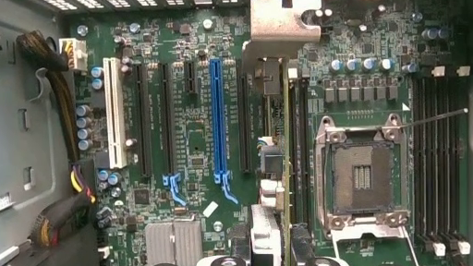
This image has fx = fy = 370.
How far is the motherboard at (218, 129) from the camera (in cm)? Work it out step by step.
Physical size ≈ 31.8 cm
Edges: (78, 128), (465, 132)
Size in pixels = √((465 - 78)² + (132 - 128)²) = 387 px
Distance = focal length · physical size / size in pixels = 370 · 31.8 / 387 = 30.4 cm
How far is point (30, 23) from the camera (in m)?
0.245
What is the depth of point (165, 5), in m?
0.276
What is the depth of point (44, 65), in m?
0.231
